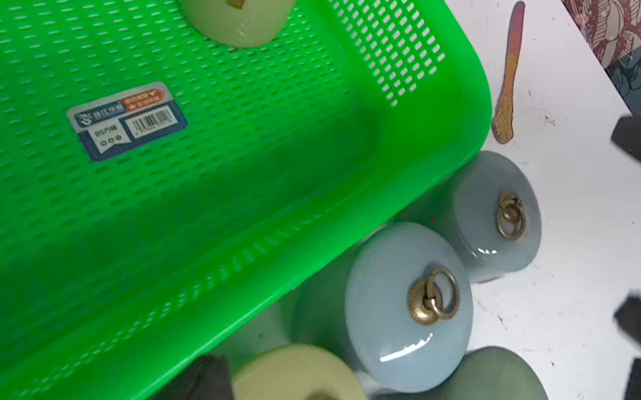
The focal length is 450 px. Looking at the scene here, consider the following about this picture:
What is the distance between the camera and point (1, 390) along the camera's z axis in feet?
0.850

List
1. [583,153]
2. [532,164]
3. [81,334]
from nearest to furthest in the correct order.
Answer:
[81,334], [532,164], [583,153]

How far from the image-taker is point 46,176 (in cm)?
29.1

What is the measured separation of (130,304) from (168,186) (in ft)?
0.212

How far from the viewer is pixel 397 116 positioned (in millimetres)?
365

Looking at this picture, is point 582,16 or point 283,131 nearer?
point 283,131

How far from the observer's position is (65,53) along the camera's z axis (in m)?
0.312

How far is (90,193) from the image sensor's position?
0.296 meters

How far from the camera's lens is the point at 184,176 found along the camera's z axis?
1.039ft

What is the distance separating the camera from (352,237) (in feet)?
0.782

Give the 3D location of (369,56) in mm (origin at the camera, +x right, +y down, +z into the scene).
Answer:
(41, -113, 370)

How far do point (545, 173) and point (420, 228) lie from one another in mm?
267

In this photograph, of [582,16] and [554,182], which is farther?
[582,16]

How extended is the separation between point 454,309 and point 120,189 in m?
0.202

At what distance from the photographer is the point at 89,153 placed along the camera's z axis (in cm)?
30.2

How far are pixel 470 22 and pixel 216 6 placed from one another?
0.984 ft

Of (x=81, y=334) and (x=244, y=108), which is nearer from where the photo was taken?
(x=81, y=334)

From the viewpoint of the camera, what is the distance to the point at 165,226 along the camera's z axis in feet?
1.000

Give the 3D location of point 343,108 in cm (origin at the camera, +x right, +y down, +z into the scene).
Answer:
(2.0, -7.1, 37.6)

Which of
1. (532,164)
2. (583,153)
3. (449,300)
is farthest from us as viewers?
(583,153)

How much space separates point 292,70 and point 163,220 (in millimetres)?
141

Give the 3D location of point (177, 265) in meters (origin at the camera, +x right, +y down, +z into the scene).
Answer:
(-0.077, 0.032, 0.301)

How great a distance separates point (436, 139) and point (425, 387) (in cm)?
15.6
